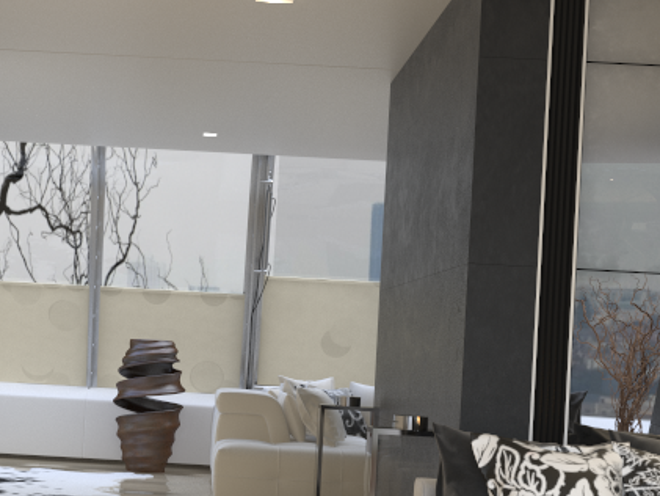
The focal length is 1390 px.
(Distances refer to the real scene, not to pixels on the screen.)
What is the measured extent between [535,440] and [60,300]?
27.4ft

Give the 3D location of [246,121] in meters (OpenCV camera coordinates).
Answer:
(-0.63, -0.95, 10.56)

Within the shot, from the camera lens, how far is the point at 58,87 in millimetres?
9429

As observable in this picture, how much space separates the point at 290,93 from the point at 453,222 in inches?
127

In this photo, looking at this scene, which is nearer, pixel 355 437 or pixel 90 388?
pixel 355 437

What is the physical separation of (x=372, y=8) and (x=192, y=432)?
7.10m

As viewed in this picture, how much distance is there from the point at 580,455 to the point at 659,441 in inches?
19.8

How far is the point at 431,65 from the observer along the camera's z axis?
730 cm

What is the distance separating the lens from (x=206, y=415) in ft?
43.8

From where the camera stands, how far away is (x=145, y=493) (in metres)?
10.8

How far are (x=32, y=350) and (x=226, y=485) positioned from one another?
14.4 ft

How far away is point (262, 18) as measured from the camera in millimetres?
7305

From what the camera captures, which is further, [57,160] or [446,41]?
[57,160]

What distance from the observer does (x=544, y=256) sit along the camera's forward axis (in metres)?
6.02

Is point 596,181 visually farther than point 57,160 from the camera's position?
No

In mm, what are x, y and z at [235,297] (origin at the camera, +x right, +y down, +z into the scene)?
(-927, 486, 13663)

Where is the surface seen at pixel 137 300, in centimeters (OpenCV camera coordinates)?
(-190, 52, 1361)

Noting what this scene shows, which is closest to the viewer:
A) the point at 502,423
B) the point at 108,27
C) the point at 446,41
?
the point at 502,423

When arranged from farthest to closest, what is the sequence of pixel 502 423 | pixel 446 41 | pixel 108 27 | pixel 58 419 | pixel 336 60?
pixel 58 419
pixel 336 60
pixel 108 27
pixel 446 41
pixel 502 423

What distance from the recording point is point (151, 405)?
1316 cm

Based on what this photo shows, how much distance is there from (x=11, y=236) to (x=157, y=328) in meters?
1.70

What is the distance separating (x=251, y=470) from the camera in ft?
32.6

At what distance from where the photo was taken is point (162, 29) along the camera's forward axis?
25.0ft
